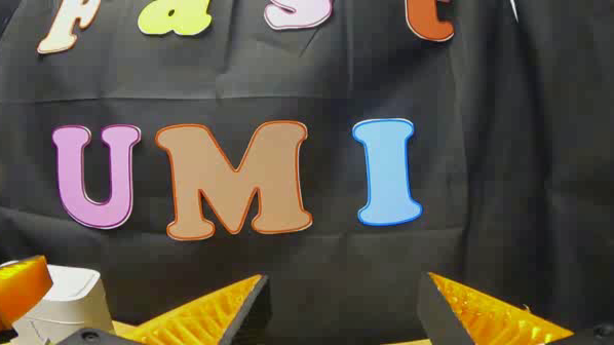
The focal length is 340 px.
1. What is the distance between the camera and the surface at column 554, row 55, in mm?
759 millimeters
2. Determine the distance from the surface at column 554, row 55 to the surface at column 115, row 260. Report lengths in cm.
139.6 centimeters
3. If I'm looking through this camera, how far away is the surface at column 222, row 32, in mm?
820 millimeters
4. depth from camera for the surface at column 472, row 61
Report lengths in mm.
801 millimeters
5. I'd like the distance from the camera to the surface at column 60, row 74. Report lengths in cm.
75.8 centimeters
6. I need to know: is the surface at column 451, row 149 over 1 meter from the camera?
No
